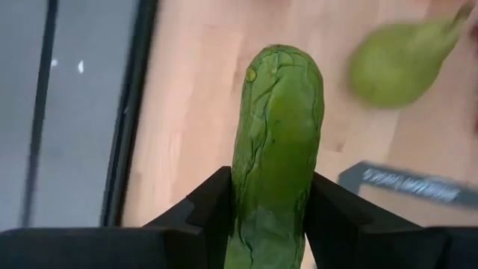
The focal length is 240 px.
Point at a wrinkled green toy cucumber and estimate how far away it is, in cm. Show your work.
Pixel: (275, 149)
Edge pixels: (233, 154), (315, 165)
Apparent span = √((315 − 233)² + (165 − 154)²) = 83 px
Actual span ≈ 2.8 cm
Distance = focal length × actual span ÷ apparent span = 240 × 2.8 ÷ 83 = 8.1 cm
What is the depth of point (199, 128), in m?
0.30
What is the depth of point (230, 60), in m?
0.29
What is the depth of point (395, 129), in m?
0.26
